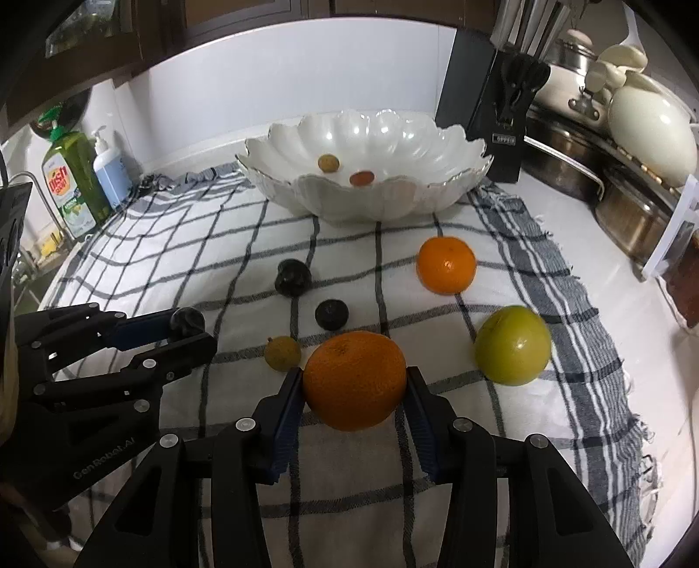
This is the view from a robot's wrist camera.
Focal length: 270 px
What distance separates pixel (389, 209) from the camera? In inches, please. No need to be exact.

8 inches

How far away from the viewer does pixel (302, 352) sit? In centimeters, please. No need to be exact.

17 centimeters

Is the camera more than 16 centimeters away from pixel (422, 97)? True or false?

true

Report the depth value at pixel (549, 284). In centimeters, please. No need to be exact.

20 centimeters

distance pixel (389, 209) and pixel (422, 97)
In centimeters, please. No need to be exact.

36 centimeters

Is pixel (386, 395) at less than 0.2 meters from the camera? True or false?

true

